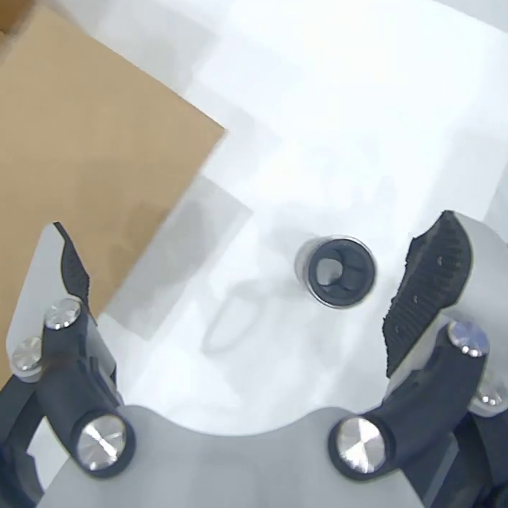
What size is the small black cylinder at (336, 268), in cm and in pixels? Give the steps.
Real span ~ 5.7 cm
Edges: (309, 241), (365, 297)
Span in the image = sqrt((365 - 309)**2 + (297 - 241)**2) = 79 px
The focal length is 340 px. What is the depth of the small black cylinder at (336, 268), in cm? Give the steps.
Distance from the camera = focal length * real span / span in the image = 340 * 5.7 / 79 = 24.5 cm
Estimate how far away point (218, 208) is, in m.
0.322
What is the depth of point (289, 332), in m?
0.306
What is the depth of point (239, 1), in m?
0.344
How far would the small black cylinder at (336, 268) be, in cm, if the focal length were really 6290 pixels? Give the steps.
Distance from the camera = focal length * real span / span in the image = 6290 * 5.7 / 79 = 453.8 cm
